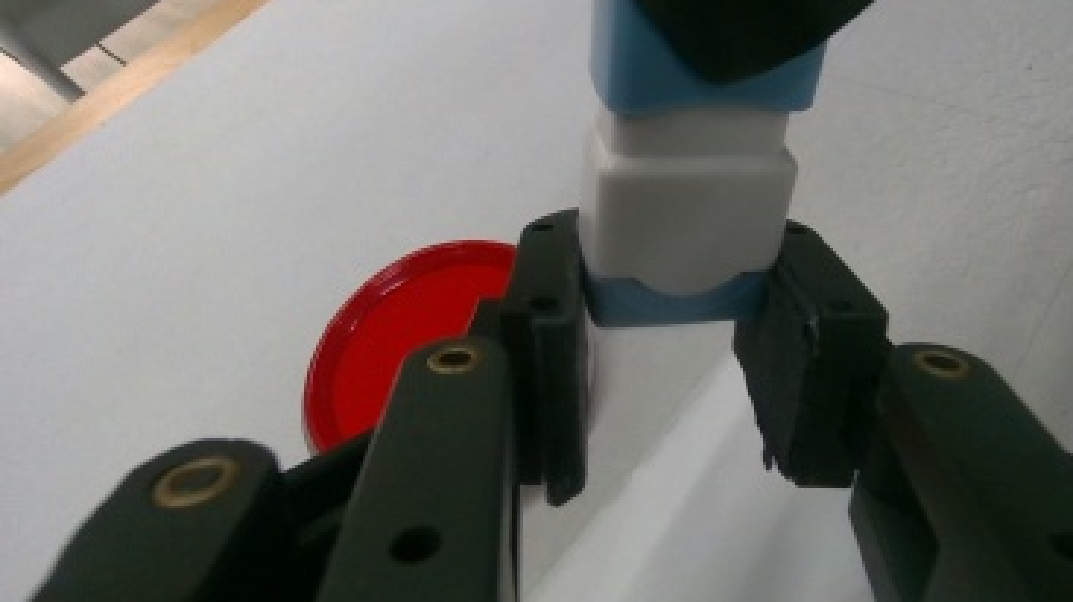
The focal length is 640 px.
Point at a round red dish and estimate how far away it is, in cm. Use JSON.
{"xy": [410, 305], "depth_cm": 18.1}
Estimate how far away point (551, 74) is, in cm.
24.8
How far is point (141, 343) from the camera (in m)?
0.216
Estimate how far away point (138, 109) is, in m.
0.308
